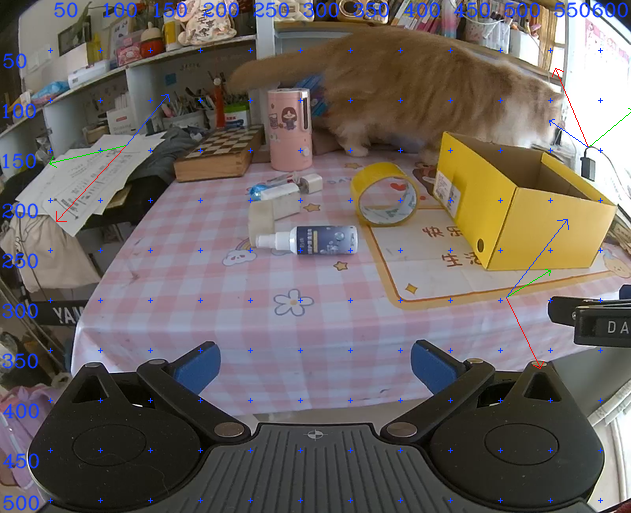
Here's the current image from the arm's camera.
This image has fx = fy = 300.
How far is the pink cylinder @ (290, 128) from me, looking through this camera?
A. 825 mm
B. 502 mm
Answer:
B. 502 mm
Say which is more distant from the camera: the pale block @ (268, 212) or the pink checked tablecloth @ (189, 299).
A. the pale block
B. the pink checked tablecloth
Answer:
A. the pale block
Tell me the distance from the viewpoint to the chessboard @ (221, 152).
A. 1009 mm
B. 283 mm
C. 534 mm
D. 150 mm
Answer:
C. 534 mm
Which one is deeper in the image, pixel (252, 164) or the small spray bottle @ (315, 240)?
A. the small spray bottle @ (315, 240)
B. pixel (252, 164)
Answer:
B. pixel (252, 164)
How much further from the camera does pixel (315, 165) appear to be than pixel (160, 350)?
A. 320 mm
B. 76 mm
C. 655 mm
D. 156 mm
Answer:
A. 320 mm
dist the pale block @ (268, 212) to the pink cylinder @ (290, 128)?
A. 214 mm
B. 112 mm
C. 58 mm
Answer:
A. 214 mm
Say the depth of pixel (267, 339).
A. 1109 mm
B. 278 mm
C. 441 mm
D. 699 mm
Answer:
B. 278 mm
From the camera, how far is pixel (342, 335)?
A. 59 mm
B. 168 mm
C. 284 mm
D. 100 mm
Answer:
C. 284 mm
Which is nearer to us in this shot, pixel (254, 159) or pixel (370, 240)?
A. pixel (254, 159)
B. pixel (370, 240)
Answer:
B. pixel (370, 240)
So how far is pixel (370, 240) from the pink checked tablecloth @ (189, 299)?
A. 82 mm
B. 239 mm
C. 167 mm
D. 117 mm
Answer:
B. 239 mm
